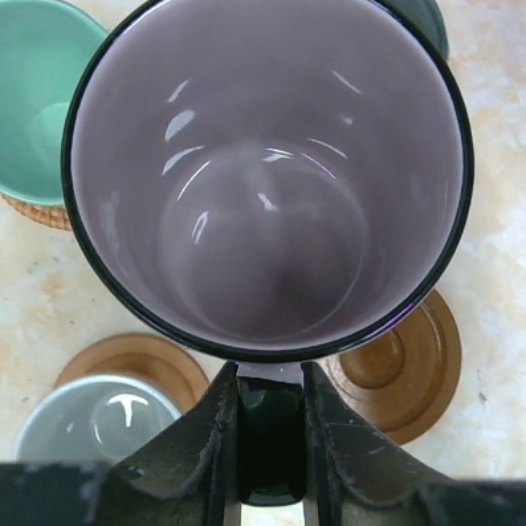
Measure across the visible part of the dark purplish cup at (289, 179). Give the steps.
Real size ≈ 9.1 cm
Edge pixels: (64, 179), (472, 179)
Size in the image = 472 − 64 = 408 px
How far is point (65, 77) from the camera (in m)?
0.263
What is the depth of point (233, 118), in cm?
15.6
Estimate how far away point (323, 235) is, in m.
0.176
